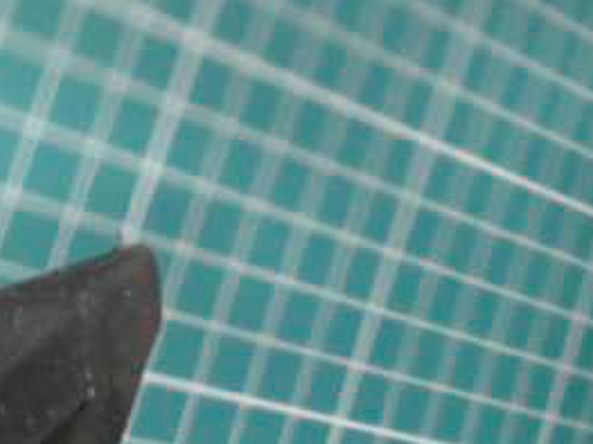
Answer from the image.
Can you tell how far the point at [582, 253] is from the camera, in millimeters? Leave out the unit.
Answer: 267
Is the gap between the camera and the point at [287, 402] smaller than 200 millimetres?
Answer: no
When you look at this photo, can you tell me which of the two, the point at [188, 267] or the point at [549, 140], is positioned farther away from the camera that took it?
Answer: point at [549, 140]
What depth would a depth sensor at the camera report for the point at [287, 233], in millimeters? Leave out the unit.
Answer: 230
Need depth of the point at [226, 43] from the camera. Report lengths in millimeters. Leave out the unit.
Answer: 217
